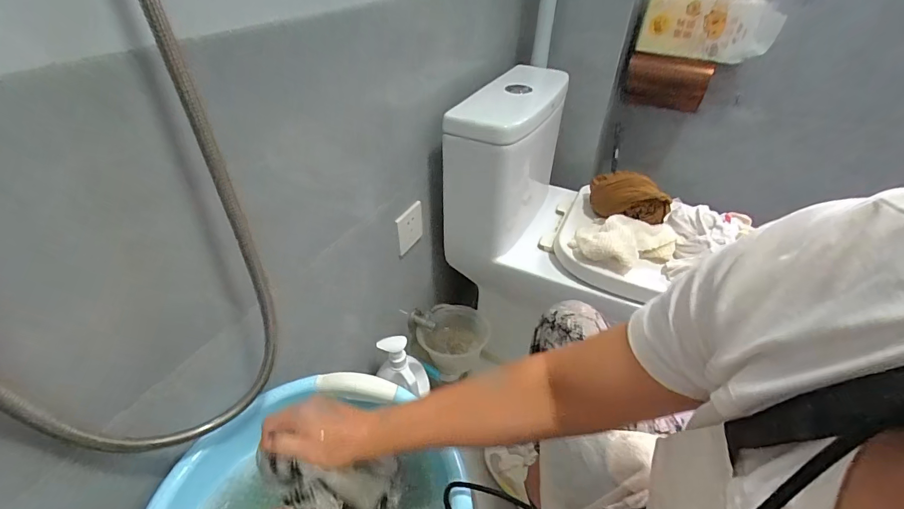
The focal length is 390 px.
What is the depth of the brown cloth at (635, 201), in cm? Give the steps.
Edge pixels: (590, 190), (672, 202)
True span ~ 17.5 cm
Span in the image = sqrt((672 - 590)**2 + (202 - 190)**2) = 83 px
Distance from the camera = focal length * true span / span in the image = 390 * 17.5 / 83 = 82.2 cm
